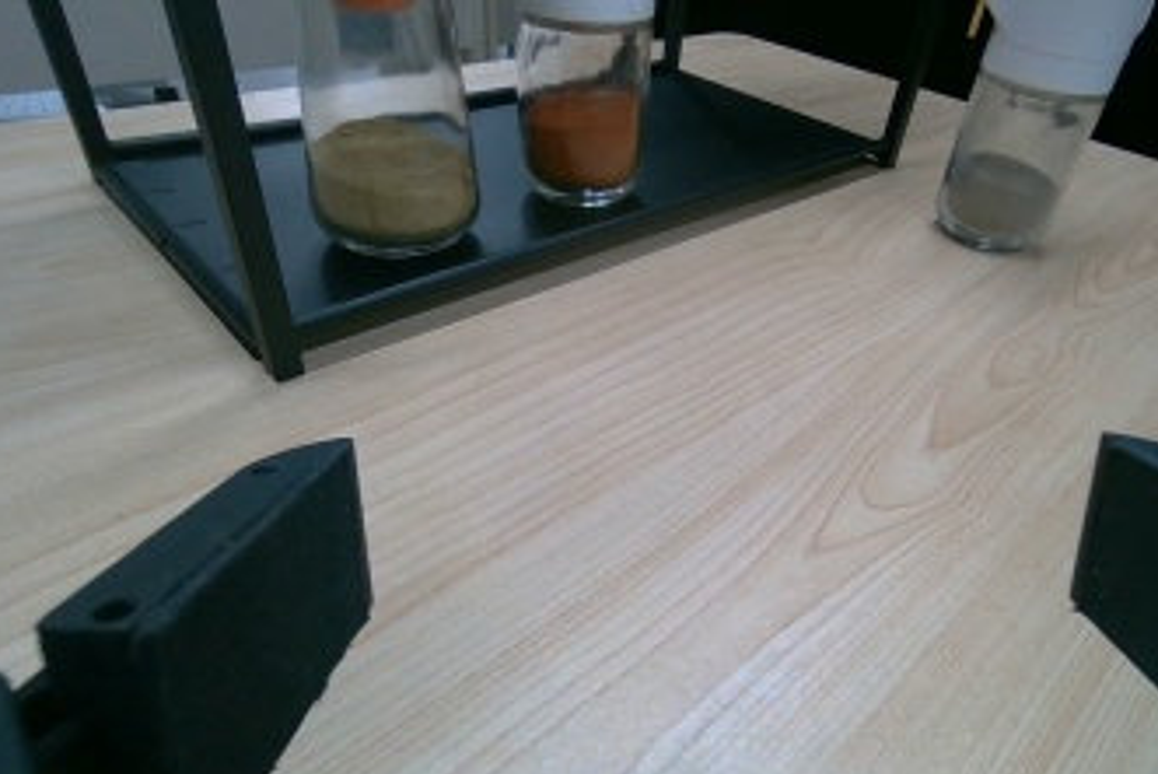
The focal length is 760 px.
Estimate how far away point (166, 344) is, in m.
0.263
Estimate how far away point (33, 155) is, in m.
0.377
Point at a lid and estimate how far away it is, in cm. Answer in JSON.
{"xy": [1058, 43], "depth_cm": 33.0}
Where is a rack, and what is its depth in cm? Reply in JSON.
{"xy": [236, 225], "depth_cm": 22.5}
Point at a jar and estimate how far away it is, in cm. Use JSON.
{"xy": [386, 113], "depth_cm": 27.4}
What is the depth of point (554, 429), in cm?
25.0
